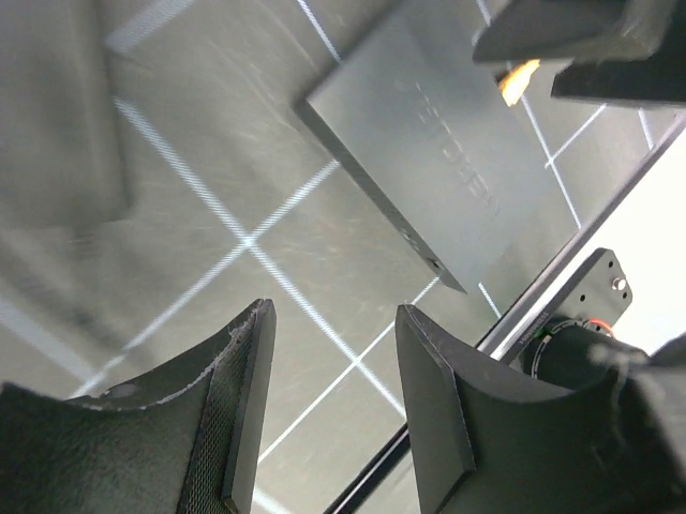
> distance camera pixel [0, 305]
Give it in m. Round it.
0.19 m
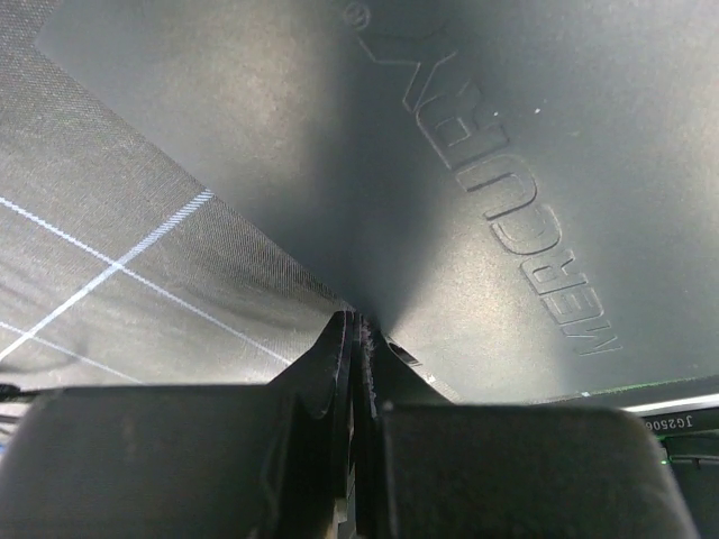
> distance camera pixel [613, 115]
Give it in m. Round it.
0.08 m
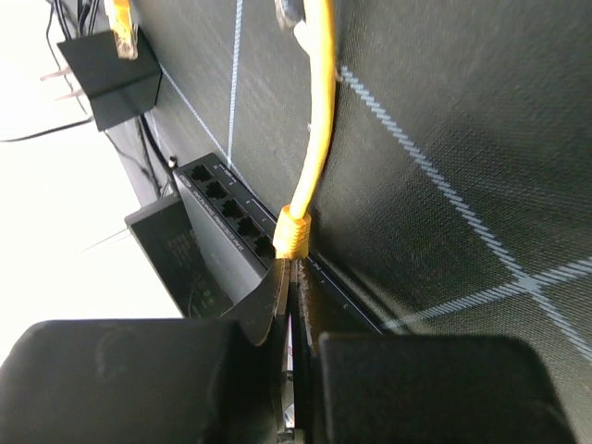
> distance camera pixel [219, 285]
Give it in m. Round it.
0.27 m
